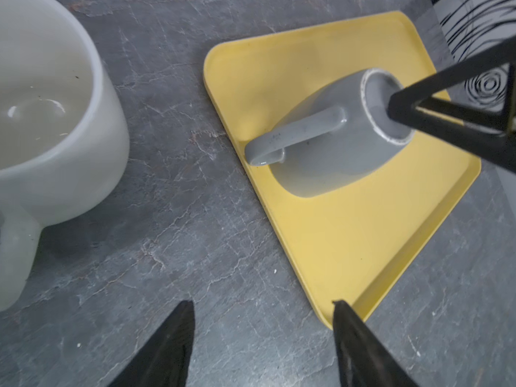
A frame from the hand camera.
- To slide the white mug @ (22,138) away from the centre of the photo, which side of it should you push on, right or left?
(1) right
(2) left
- 1
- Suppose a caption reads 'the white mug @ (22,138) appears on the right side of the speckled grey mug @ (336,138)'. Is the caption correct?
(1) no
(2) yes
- 1
